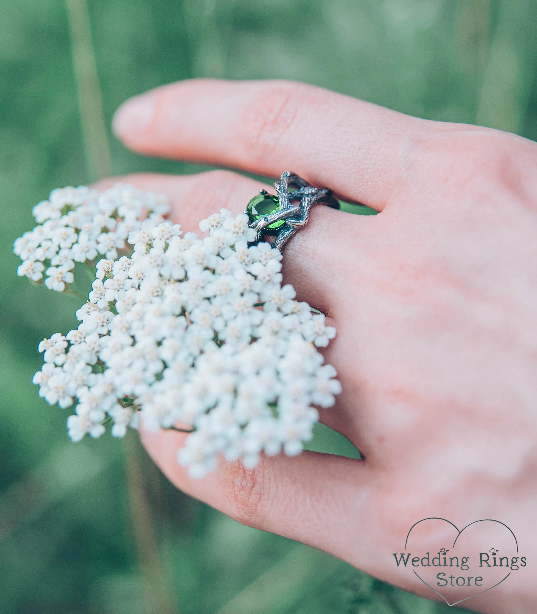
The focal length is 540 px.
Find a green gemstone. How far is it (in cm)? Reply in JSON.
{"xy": [264, 209], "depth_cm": 12.1}
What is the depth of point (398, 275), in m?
0.116
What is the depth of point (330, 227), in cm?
12.6
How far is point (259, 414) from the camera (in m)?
0.095
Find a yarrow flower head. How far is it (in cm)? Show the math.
Location: (177, 330)
Edges: (34, 214), (312, 428)
Span in the image = sqrt((312 - 34)^2 + (428 - 214)^2) = 351 px
Physical span: about 6.8 cm
Distance = focal length * physical span / span in the image = 540 * 6.8 / 351 = 10.5 cm
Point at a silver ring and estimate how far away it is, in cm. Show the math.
Location: (283, 210)
Edges: (250, 227), (326, 188)
Span in the image = sqrt((326 - 250)^2 + (227 - 188)^2) = 85 px
Physical span: about 1.9 cm
Distance = focal length * physical span / span in the image = 540 * 1.9 / 85 = 12.1 cm
